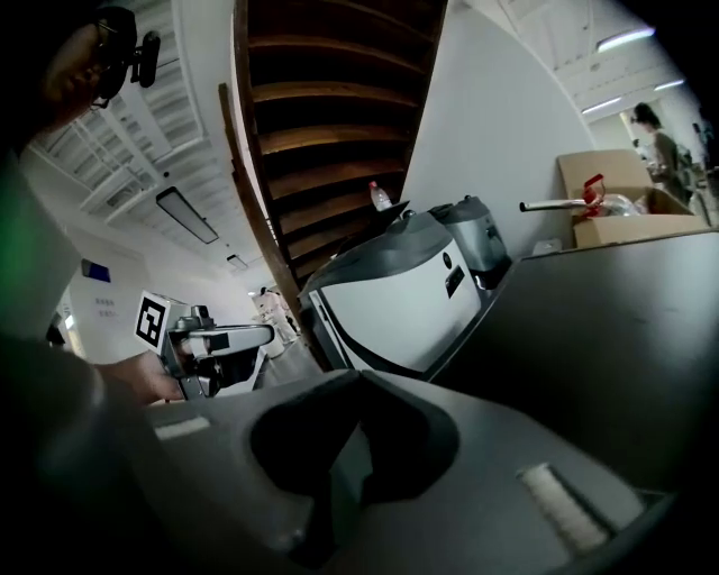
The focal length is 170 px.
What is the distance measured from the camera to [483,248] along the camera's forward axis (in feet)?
2.646

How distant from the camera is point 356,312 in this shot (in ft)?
1.493

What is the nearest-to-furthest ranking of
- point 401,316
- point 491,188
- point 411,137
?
1. point 401,316
2. point 491,188
3. point 411,137

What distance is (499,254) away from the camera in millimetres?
846

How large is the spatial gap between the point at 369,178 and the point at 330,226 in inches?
22.25

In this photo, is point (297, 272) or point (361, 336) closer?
point (361, 336)

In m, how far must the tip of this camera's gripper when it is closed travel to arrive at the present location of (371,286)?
0.301

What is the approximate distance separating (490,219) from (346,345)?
3.632 feet

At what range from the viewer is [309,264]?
1.691 metres

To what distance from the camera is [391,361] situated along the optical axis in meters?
0.443

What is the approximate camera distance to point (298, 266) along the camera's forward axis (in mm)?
1609

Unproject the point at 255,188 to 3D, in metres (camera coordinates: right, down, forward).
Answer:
(-0.922, -0.880, 1.255)

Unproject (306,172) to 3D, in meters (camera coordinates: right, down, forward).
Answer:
(-0.365, -0.794, 1.022)

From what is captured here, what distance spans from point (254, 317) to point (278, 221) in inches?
153.43

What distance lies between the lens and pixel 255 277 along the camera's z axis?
428.8 centimetres

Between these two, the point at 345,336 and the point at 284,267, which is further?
the point at 284,267

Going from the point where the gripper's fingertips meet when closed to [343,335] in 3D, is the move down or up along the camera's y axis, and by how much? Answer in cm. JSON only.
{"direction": "down", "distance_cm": 10.9}

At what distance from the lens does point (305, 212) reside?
1.242m

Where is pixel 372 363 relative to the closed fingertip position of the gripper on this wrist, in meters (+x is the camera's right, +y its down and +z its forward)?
(0.050, 0.184, 0.385)

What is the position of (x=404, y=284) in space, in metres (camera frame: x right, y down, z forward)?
(0.109, -0.003, 0.389)

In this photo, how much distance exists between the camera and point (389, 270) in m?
0.386

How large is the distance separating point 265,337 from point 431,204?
1.704 m

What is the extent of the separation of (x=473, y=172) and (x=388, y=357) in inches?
57.04

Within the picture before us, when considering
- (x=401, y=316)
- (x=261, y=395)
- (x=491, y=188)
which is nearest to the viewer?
(x=261, y=395)

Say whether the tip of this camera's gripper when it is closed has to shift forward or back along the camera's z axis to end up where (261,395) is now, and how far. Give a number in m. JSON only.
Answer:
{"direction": "back", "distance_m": 0.047}

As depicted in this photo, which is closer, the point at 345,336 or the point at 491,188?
the point at 345,336

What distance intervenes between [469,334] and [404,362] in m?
0.226
